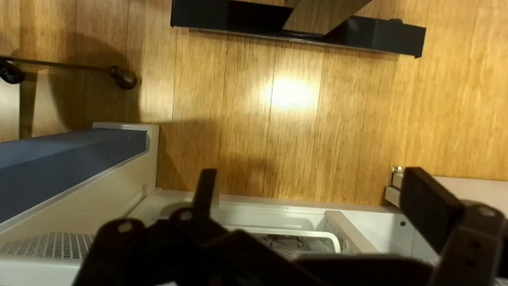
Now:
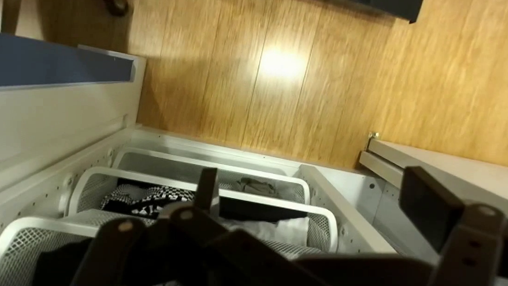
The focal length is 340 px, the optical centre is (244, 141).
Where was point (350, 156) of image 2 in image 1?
[375, 193]
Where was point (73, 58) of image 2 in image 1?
[90, 153]
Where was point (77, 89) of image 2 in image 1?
[97, 182]
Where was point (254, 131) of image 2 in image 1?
[273, 181]
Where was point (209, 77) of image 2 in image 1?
[222, 134]
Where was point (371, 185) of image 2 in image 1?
[402, 223]
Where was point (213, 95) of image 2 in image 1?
[228, 151]
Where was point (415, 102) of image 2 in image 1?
[434, 131]
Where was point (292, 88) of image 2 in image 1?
[306, 134]
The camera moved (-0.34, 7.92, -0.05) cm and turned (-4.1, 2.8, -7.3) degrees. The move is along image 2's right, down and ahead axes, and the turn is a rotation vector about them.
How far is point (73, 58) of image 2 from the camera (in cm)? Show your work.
Match in image 1: (90, 153)
Lens distortion: small
Without the rotation = (90, 153) rotated by (4.1, -2.8, 7.3) degrees = (70, 107)
Disparity in y = 107 - 58 = 49 px
Pixels from centre = 107 - 141 = -34 px
Depth = (focal length × move down - pixels from centre × move ahead) / disparity = (340 × 7.92 - (-34) × (-0.05)) / 49 = (2692.8 - 1.7) / 49 = 2691.1 / 49 = 54.9 cm
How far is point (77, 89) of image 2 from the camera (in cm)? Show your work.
Match in image 1: (97, 182)
Lens distortion: small
Without the rotation = (97, 182) rotated by (4.1, -2.8, 7.3) degrees = (75, 138)
Disparity in y = 138 - 89 = 49 px
Pixels from centre = 138 - 141 = -3 px
Depth = (focal length × move down - pixels from centre × move ahead) / disparity = (340 × 7.92 - (-3) × (-0.05)) / 49 = (2692.8 - 0.15) / 49 = 2692.65 / 49 = 55.0 cm
